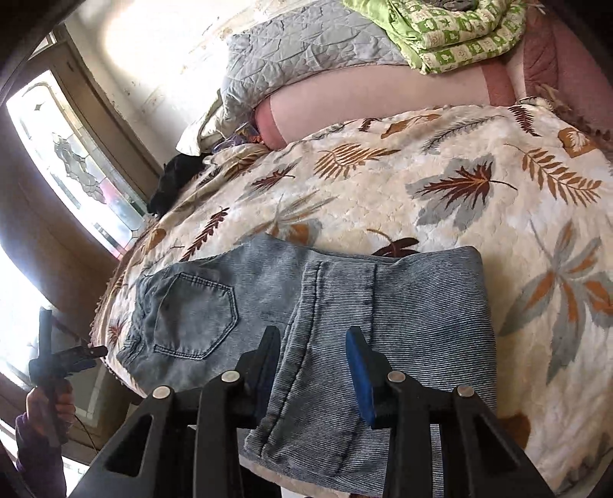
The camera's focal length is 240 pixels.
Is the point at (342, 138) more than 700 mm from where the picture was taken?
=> Nope
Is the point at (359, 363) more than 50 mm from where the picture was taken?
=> Yep
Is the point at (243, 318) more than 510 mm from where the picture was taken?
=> Nope
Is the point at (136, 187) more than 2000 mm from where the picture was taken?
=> Nope
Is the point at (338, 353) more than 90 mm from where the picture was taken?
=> Yep
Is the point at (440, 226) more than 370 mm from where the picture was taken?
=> Nope
